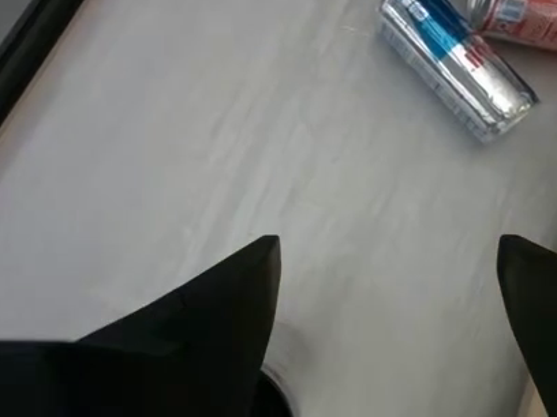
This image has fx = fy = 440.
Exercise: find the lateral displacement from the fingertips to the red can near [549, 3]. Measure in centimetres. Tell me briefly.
13.6 centimeters right, roughly.
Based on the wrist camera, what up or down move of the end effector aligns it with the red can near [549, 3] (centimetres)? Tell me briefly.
A correction of 6.5 centimeters up.
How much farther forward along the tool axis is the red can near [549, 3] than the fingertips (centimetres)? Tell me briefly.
24.4 centimeters in the pointing direction.
